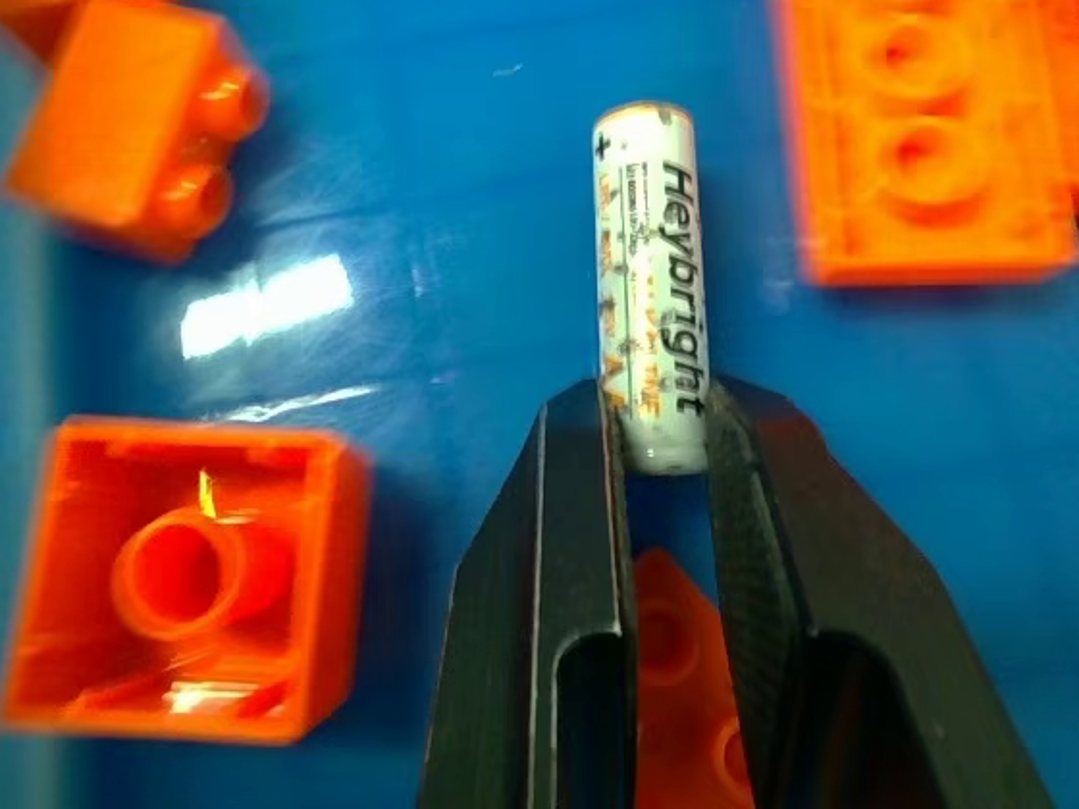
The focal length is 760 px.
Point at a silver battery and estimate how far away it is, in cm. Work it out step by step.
Location: (650, 289)
Edge pixels: (639, 105), (661, 474)
Size in the image = sqrt((661 - 639)^2 + (474 - 105)^2) = 370 px
True size ≈ 5.0 cm
Distance from the camera = focal length * true size / size in the image = 760 * 5.0 / 370 = 10.3 cm
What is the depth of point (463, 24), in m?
0.127
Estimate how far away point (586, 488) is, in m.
0.074
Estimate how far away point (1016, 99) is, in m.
0.104
